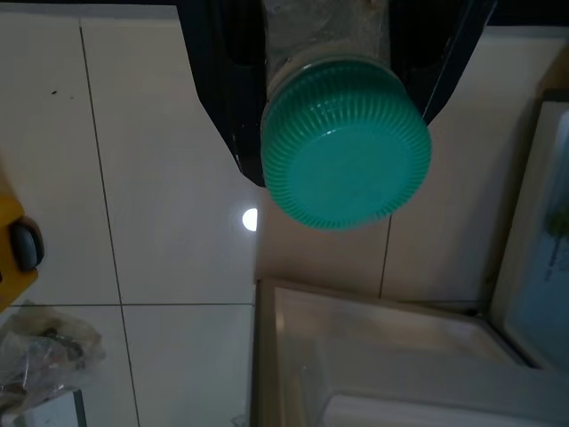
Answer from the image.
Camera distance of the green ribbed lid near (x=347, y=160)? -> 65 millimetres
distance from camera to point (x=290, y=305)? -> 702 millimetres
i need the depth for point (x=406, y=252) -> 816 millimetres
